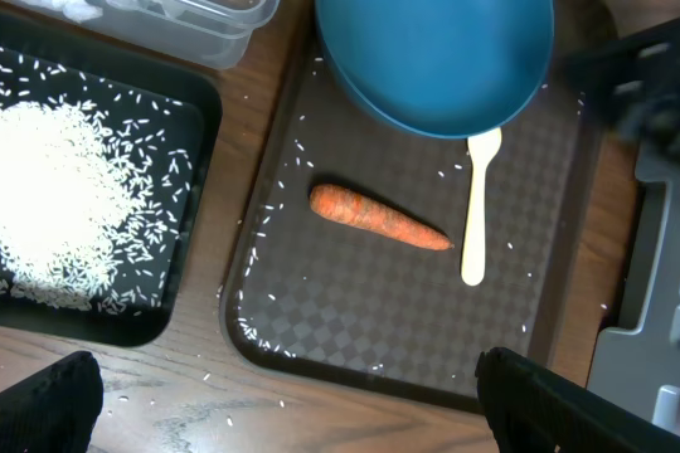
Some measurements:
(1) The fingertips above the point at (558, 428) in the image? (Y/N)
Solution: Y.
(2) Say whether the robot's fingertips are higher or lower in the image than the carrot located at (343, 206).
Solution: Lower.
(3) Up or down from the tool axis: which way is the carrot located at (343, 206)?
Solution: down
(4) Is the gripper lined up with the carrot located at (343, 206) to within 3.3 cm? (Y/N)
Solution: N.
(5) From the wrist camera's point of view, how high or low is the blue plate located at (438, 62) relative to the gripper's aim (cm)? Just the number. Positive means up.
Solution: 4.5
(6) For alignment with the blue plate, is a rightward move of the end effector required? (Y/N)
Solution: Y.
